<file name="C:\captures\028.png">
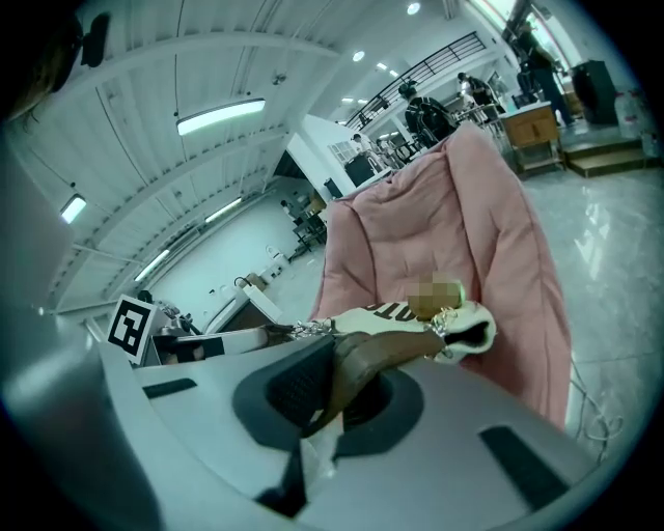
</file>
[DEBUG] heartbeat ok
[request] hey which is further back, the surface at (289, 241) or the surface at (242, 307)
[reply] The surface at (289, 241)
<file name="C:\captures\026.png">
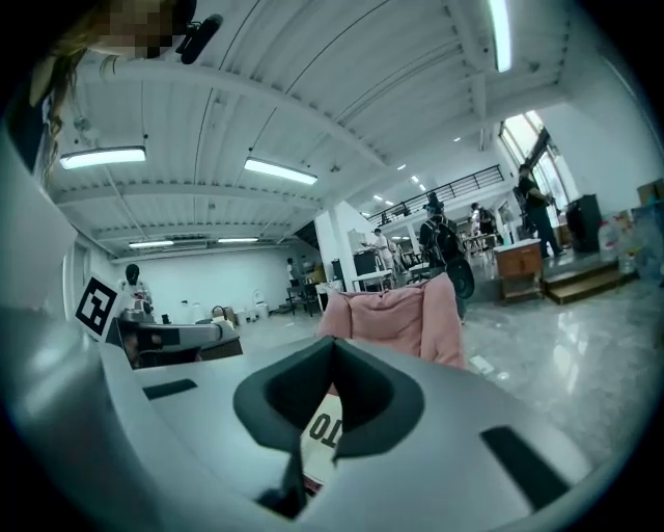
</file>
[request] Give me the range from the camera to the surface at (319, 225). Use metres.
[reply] About 4.172 metres
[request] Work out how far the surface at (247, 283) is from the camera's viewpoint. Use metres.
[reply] About 4.384 metres
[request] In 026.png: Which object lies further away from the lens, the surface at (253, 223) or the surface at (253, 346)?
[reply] The surface at (253, 223)
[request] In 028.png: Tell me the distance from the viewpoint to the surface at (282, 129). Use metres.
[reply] About 2.663 metres
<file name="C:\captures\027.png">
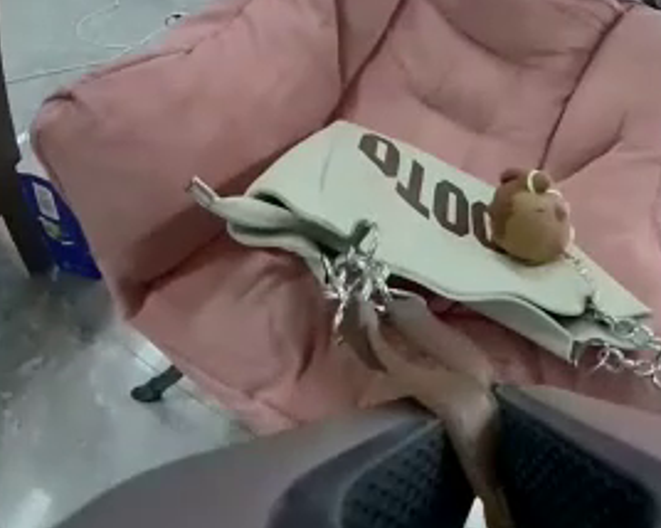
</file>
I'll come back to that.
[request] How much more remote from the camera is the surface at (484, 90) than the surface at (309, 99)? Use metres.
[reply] About 0.078 metres
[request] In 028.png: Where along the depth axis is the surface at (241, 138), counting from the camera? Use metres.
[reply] About 2.177 metres
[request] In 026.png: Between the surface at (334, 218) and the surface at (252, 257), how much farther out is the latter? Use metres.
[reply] About 0.975 metres
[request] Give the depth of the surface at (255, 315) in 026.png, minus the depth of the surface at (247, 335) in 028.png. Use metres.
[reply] 4.255 metres
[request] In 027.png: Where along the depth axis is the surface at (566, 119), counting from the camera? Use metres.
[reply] About 0.489 metres
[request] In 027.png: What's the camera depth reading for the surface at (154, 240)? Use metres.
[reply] About 0.309 metres
